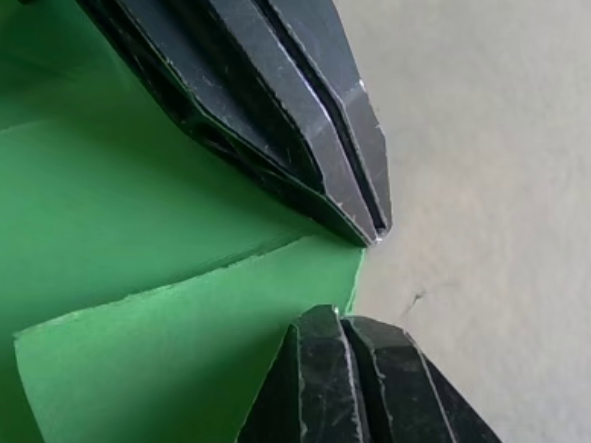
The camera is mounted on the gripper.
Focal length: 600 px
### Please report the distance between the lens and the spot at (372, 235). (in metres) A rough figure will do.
From the lens, the spot at (372, 235) is about 0.11 m away.

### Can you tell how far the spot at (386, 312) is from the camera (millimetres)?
The z-distance from the camera to the spot at (386, 312) is 107 mm.

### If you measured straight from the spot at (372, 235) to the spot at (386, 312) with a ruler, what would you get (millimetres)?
distance from the spot at (372, 235) to the spot at (386, 312) is roughly 15 mm

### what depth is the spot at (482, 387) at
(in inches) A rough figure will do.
Relative to the camera, the spot at (482, 387) sits at a depth of 4 in.

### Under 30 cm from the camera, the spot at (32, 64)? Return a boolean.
true

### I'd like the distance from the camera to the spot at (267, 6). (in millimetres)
In this image, the depth of the spot at (267, 6) is roughly 97 mm.

